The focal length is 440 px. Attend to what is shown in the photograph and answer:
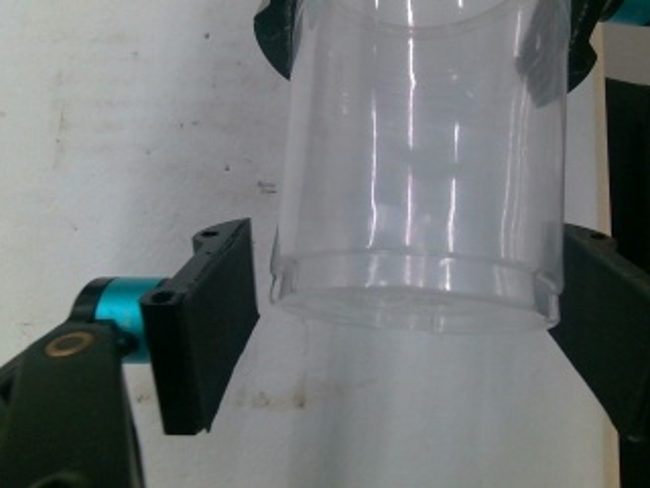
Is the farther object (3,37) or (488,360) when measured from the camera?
(3,37)

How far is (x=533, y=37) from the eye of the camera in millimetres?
78

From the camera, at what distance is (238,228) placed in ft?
0.356

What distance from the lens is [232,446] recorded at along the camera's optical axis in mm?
196

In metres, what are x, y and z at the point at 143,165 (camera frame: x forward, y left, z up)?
(0.213, 0.085, 0.037)

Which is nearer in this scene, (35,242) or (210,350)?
(210,350)

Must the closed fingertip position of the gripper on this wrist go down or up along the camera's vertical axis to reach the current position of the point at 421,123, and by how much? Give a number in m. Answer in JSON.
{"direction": "up", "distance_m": 0.033}

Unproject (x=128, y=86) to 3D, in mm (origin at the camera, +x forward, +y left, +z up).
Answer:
(218, 94, 76)

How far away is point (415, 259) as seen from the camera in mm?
89

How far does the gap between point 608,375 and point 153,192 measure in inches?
7.62

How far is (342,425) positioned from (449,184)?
14.3 centimetres

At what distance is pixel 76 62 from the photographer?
0.220m

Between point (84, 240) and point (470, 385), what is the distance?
0.189 metres

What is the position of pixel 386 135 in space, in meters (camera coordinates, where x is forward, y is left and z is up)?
(0.092, -0.013, 0.023)

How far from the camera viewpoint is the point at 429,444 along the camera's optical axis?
19.5 centimetres

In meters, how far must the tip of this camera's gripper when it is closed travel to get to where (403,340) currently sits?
0.098

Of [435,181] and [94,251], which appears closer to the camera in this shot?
[435,181]

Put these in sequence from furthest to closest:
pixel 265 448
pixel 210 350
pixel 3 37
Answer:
pixel 3 37
pixel 265 448
pixel 210 350

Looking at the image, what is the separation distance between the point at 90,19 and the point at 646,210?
381 millimetres

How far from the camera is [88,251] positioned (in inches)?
8.19

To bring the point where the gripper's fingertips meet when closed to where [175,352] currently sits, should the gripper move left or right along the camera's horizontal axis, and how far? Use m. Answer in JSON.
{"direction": "left", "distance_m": 0.043}

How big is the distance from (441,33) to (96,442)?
0.092m

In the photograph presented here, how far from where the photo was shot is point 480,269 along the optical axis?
89mm

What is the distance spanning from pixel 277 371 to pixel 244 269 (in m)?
0.103

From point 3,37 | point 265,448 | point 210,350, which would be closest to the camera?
point 210,350

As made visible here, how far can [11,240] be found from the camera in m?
0.209

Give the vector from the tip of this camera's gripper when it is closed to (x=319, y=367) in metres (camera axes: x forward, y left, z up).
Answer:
(0.087, 0.020, -0.048)
